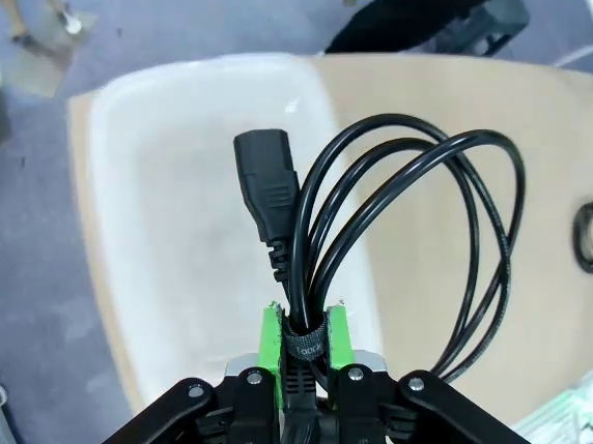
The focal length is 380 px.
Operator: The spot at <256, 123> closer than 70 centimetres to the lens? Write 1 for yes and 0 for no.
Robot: 1
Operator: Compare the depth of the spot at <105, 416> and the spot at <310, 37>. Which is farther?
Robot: the spot at <310, 37>
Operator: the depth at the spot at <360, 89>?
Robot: approx. 45.5 centimetres
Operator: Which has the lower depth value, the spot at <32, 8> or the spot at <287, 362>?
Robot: the spot at <287, 362>
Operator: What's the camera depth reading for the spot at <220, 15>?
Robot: approx. 131.2 centimetres
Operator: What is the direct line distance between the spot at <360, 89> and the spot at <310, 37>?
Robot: approx. 108.4 centimetres
